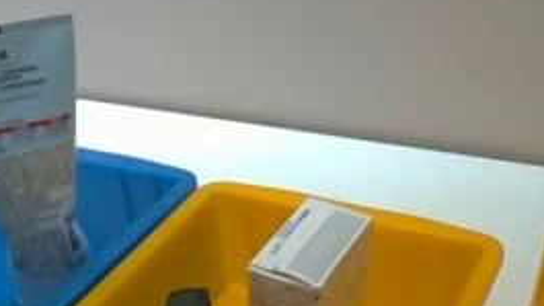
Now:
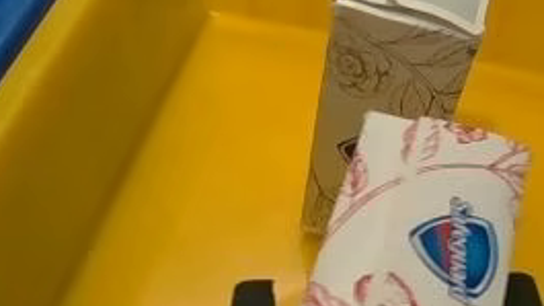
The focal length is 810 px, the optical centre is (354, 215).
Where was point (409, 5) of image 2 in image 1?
[285, 271]
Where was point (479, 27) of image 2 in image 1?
[319, 284]
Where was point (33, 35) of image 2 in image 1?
[103, 280]
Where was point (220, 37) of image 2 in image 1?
[231, 297]
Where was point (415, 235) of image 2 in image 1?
out of view
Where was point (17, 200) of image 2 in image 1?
out of view
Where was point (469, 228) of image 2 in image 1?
out of view
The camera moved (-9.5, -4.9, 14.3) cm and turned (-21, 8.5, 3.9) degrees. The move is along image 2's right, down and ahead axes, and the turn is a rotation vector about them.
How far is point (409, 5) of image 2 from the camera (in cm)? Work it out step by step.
Same point in image 1: (285, 271)
Lens distortion: small
Without the rotation = (285, 271) rotated by (21, -8.5, -3.9) degrees = (148, -27)
Shift in x = 148 - 409 = -261 px
Pixels from centre = 148 - 354 = -206 px
Depth = (focal length * move right - pixels from centre * move ahead) / shift = (810 * (-9.5) - (-206) * 14.3) / (-261) = (-7695 - (-2945.8)) / (-261) = -4749.2 / (-261) = 18.2 cm
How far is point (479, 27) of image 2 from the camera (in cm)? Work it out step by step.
Same point in image 1: (319, 284)
Lens distortion: small
Without the rotation = (319, 284) rotated by (21, -8.5, -3.9) degrees = (187, -14)
Shift in x = 187 - 479 = -292 px
Pixels from centre = 187 - 354 = -167 px
Depth = (focal length * move right - pixels from centre * move ahead) / shift = (810 * (-9.5) - (-167) * 14.3) / (-292) = (-7695 - (-2388.1)) / (-292) = -5306.9 / (-292) = 18.2 cm
